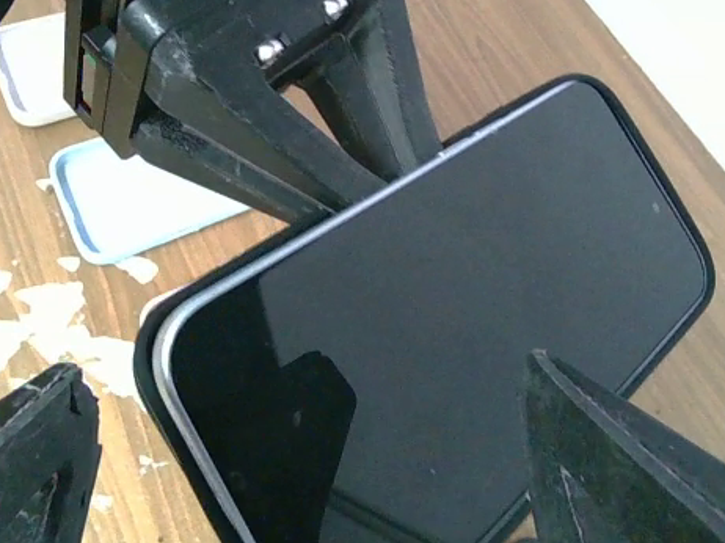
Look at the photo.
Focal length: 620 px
Needed: the hand-frame displacement taking the fingertips to the black phone case at (234, 267). I need it in m.
0.014 m left, 0.008 m up and 0.024 m forward
